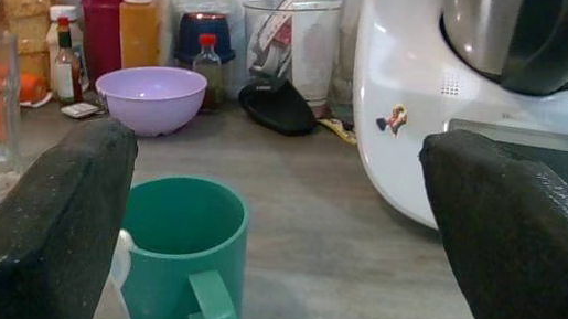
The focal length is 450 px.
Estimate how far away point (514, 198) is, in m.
0.070
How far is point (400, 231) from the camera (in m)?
0.394
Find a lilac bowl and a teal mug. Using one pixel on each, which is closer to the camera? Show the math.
Lilac bowl: pixel (154, 99), depth ≈ 51.0 cm
Teal mug: pixel (179, 264), depth ≈ 21.3 cm
Comparison: 21.3 < 51.0
Closer to the camera: teal mug
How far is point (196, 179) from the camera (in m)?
0.283
